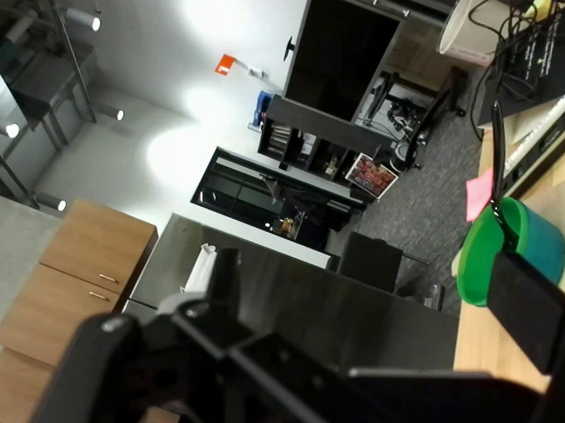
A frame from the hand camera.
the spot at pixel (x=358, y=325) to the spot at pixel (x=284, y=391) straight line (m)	2.14
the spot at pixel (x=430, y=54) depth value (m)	3.65
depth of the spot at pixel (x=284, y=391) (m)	0.08
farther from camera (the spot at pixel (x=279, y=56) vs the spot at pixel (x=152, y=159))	spot at pixel (x=152, y=159)
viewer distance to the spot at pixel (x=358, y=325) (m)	2.13
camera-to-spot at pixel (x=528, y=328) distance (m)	0.13
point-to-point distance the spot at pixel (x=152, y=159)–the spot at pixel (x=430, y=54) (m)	3.05
